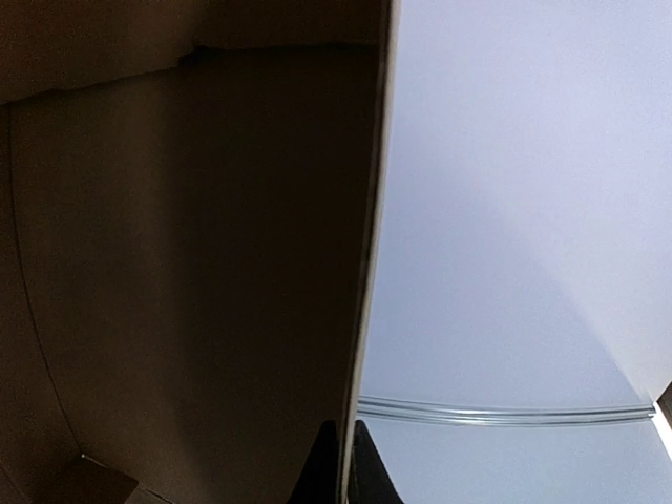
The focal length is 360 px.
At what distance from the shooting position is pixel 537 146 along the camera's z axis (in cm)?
43.4

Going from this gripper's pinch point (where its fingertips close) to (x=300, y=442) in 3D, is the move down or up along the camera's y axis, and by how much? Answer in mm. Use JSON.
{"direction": "down", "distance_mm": 37}

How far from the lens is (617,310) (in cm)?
51.3

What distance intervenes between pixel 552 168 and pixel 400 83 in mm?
248

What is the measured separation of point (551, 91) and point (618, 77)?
0.394 ft

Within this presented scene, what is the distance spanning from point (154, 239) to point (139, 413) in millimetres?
108

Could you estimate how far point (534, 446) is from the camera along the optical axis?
59.4 cm

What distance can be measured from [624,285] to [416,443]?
0.49m

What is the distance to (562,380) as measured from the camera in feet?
1.97

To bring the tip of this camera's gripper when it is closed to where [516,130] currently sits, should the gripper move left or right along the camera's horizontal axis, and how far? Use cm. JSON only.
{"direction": "right", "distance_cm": 24.3}

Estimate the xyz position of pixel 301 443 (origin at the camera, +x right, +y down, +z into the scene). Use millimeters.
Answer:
(-17, 90, 150)

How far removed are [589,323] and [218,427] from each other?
2.115 feet

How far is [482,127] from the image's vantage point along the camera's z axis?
0.44 meters

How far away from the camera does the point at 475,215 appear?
1.619ft

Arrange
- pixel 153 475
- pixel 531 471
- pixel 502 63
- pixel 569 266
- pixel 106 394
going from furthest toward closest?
pixel 531 471 → pixel 569 266 → pixel 502 63 → pixel 153 475 → pixel 106 394

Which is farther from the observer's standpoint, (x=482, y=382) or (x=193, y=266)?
(x=482, y=382)

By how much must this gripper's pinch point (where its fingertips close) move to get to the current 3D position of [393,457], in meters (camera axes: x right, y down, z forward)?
(0.104, 0.338, 0.501)

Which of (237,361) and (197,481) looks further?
(197,481)

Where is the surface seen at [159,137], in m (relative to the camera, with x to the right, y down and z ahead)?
(-0.070, -0.044, 0.123)

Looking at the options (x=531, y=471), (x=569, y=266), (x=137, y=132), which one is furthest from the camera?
(x=531, y=471)

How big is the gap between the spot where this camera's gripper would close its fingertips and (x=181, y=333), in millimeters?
88

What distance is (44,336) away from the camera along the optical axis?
0.16m

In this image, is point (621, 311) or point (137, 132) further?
point (621, 311)

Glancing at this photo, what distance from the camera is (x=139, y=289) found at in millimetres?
141

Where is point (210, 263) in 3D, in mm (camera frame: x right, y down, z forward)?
(-49, 5, 133)

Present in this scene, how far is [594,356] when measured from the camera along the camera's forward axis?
562 mm

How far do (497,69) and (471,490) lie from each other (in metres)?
0.69
